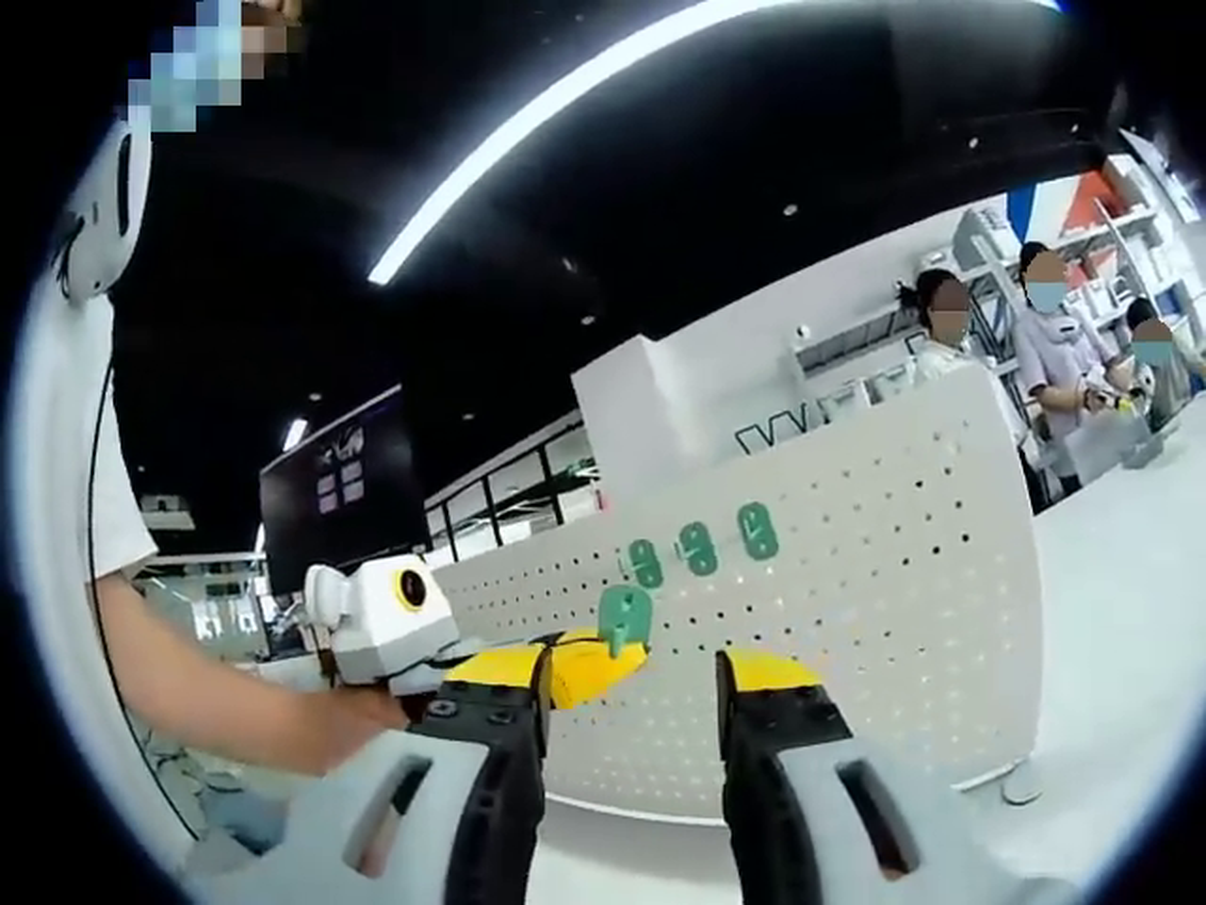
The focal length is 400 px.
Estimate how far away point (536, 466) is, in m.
4.437
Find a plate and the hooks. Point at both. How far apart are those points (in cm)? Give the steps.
Plate: pixel (886, 623), depth: about 23.6 cm
Hooks: pixel (698, 547), depth: about 31.7 cm
Offset across the image: about 14.6 cm
Depth offset = 31.7 - 23.6 = 8.1 cm
Straight-line distance = sqrt(offset across the image^2 + depth offset^2) = sqrt(14.6^2 + 8.1^2) = 16.7 cm
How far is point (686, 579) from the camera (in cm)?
32.2
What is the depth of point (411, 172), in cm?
130.2
